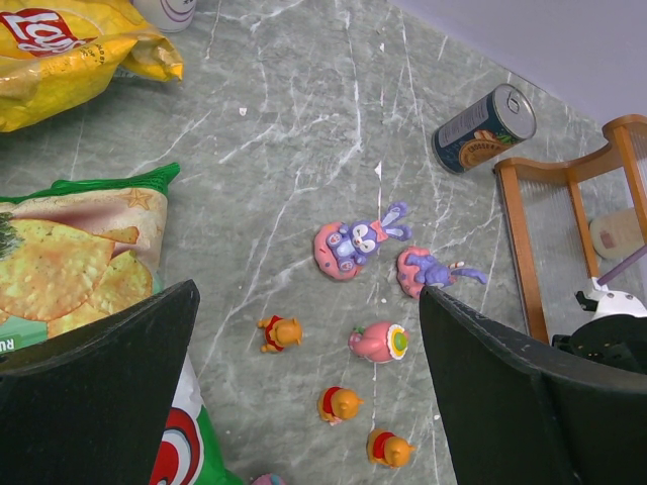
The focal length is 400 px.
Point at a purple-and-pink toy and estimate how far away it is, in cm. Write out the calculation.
Pixel: (345, 247)
Edge pixels: (315, 258), (409, 228)
Span in pixels = sqrt((409 - 315)**2 + (258 - 228)**2) = 99 px
Real span ~ 9.9 cm
Distance = focal length * real span / span in pixels = 400 * 9.9 / 99 = 40.0 cm
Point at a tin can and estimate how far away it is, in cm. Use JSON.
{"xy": [499, 120], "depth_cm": 45.4}
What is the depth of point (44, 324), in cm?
22.6
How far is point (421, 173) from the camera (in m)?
0.524
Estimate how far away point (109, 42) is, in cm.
29.0
